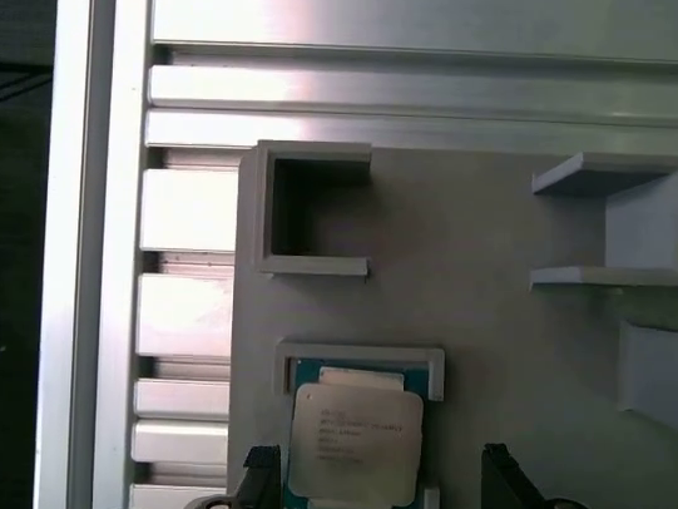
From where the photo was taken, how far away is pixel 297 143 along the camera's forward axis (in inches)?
5.80

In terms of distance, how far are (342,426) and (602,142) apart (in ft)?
0.47

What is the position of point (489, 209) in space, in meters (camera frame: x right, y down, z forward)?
(0.055, -0.016, 0.182)

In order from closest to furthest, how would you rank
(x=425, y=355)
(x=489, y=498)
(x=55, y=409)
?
(x=489, y=498) → (x=425, y=355) → (x=55, y=409)

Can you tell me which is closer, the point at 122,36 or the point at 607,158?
the point at 607,158

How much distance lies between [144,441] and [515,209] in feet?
0.54

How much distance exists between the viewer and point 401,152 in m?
0.18

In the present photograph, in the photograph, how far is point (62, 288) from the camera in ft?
0.62

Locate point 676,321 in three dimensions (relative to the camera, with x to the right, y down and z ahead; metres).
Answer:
(0.125, 0.025, 0.179)

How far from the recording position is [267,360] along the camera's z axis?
0.18m

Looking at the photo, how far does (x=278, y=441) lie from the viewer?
174 mm

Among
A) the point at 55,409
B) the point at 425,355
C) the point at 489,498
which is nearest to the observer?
the point at 489,498

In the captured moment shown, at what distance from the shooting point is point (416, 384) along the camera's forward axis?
6.63 inches

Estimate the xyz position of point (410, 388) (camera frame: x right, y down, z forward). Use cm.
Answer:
(2.4, 4.6, 16.8)

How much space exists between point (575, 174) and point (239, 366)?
0.13 meters

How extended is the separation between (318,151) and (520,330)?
9.8 centimetres

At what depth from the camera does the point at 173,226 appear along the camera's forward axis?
0.630 ft

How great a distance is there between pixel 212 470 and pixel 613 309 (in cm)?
16.2

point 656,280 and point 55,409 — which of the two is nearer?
point 656,280

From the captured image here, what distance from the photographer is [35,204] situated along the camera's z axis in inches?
41.68

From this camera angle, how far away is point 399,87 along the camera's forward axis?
0.631ft

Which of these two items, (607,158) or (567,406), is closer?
(607,158)

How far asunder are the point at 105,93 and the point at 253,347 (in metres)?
0.11
